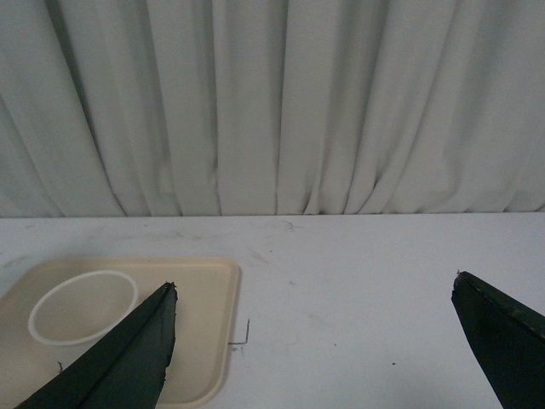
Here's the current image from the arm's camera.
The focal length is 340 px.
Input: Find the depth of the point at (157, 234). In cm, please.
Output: Approximately 58.0 cm.
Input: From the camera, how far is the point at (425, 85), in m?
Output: Around 0.466 m.
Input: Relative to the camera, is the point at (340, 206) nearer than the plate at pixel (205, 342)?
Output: No.
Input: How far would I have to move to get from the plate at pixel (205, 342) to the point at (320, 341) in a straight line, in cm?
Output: About 13.3 cm, straight-line.
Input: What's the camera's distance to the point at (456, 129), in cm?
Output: 52.4 cm or so.
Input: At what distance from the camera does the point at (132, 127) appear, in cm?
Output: Approximately 49.3 cm.
